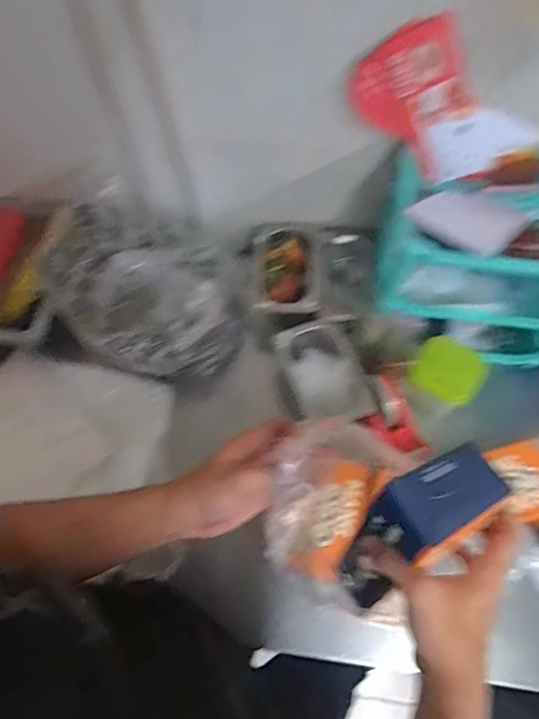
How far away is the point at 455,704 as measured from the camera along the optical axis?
35.3 centimetres

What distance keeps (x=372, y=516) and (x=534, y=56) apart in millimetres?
532

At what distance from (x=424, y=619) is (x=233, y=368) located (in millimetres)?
589

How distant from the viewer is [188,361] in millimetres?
789

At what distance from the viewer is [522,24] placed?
51.2 cm

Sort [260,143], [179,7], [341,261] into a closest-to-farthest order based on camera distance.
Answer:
[179,7], [260,143], [341,261]

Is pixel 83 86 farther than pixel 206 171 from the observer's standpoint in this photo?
No

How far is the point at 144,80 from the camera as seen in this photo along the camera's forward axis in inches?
23.63

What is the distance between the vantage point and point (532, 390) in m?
0.89

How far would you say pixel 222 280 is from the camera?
2.482 feet

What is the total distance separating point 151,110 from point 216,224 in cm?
24.3

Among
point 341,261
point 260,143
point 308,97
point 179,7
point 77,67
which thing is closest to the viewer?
point 179,7

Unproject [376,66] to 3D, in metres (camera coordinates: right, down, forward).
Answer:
(0.124, -0.339, 0.562)

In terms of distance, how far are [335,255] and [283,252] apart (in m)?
0.09

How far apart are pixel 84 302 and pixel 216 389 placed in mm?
283

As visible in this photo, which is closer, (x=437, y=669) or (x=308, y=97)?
(x=437, y=669)

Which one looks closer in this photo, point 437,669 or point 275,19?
point 437,669

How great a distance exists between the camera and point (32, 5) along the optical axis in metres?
0.46

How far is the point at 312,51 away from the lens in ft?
1.94

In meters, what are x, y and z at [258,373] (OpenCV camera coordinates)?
(-0.020, 0.026, 0.925)

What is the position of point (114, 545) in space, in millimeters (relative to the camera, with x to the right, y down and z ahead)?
(-144, 173, 451)

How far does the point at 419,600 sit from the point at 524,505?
42.9 centimetres

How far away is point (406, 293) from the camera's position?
2.370ft
